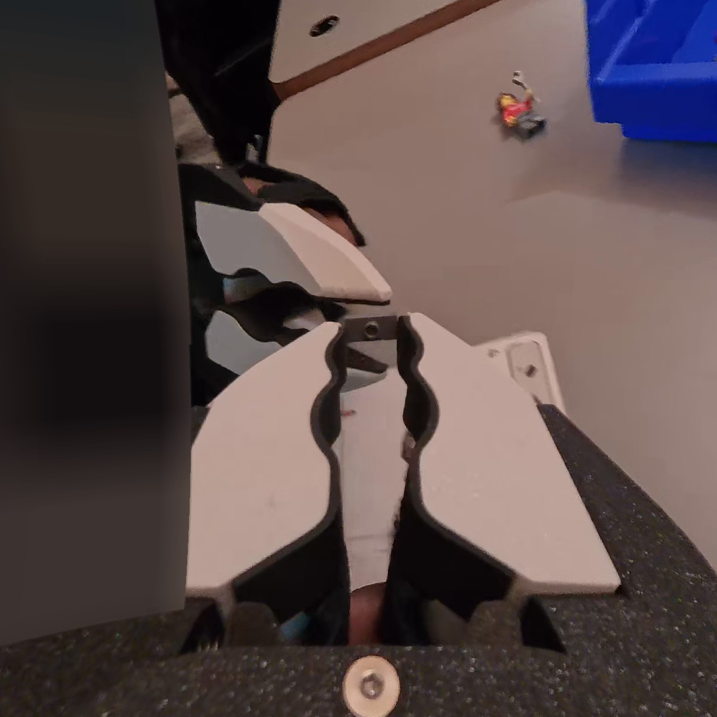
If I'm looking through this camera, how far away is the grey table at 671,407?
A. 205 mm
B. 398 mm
A
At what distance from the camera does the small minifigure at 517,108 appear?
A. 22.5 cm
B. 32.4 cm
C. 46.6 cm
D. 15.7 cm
B
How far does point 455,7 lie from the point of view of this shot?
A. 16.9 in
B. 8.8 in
A
